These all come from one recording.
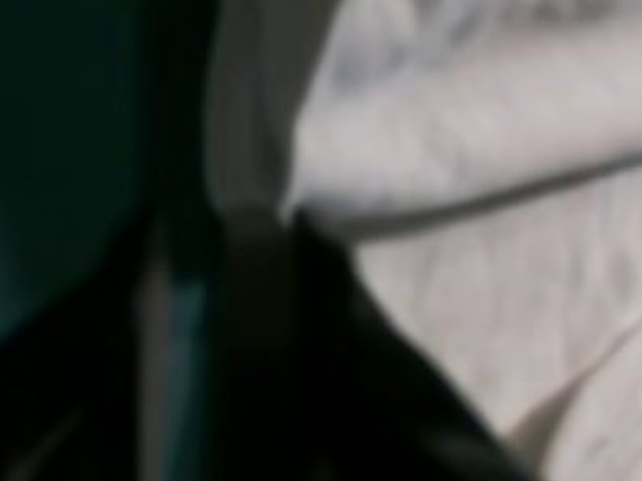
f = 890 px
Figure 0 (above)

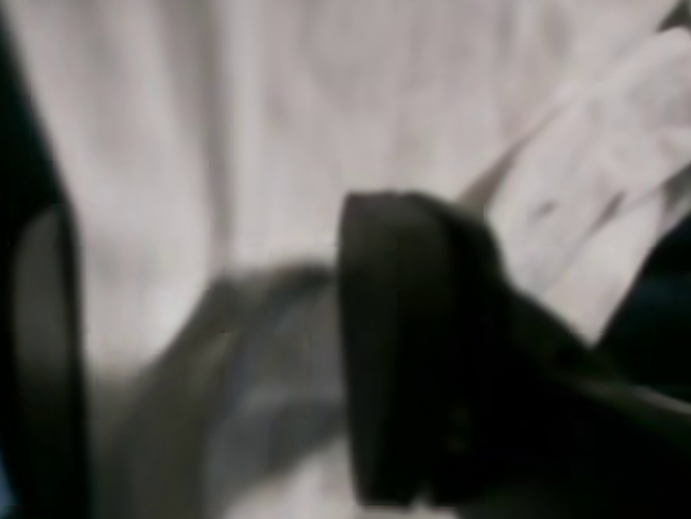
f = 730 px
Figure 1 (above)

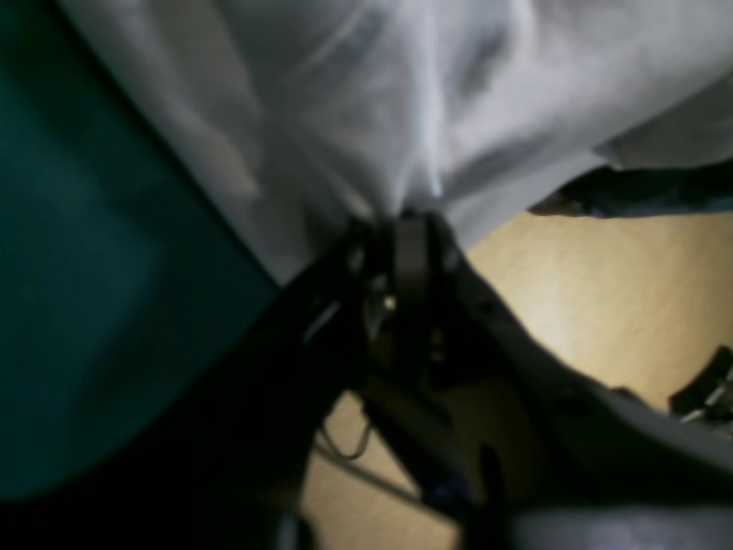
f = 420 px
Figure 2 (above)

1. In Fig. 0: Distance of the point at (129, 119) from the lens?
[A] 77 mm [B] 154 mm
B
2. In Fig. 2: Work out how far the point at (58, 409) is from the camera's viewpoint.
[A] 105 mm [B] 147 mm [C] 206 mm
A
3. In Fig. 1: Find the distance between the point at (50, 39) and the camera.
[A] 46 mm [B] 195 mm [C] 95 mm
C
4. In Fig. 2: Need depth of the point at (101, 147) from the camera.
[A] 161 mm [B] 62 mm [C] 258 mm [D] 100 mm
D
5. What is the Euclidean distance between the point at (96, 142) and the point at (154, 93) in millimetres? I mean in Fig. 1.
12 mm
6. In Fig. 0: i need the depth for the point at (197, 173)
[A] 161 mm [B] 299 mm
A
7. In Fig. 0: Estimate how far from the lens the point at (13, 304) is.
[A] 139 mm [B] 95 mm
A
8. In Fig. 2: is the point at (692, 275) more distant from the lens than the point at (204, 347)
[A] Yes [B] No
A
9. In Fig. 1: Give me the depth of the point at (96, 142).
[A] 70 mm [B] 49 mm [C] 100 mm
C
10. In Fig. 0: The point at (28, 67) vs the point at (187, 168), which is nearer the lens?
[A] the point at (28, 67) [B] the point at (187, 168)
A
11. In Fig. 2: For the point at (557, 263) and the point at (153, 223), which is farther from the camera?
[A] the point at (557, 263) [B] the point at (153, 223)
A
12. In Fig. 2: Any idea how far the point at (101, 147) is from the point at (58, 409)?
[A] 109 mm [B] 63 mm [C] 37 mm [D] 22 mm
B
